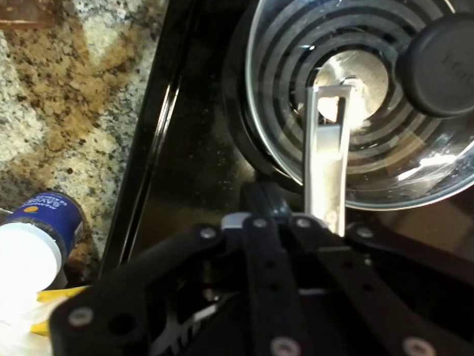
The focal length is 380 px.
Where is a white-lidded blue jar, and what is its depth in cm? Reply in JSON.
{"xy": [28, 244], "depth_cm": 31.7}
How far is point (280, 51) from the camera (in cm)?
26.8
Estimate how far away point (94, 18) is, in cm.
32.6
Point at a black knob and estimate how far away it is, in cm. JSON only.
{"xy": [452, 59], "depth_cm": 19.4}
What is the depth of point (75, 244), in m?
0.374
